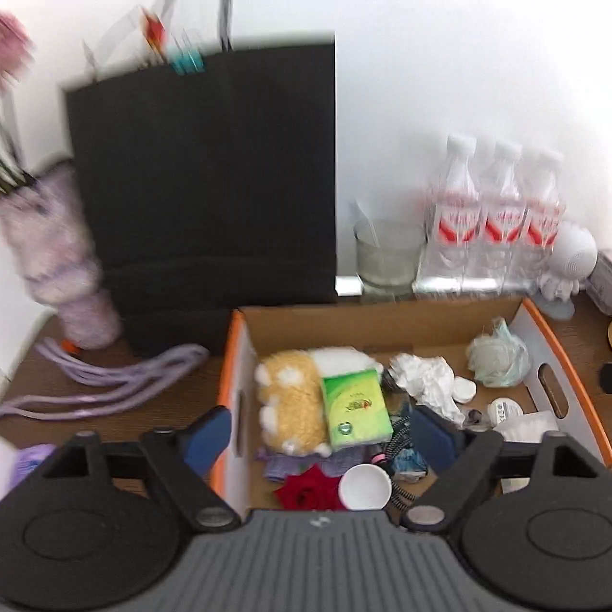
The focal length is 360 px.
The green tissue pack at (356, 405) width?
0.050 m.
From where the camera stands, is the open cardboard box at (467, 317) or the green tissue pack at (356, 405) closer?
The green tissue pack.
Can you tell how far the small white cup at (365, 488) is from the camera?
0.257 m.
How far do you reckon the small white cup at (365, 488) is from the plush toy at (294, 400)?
0.094 m.
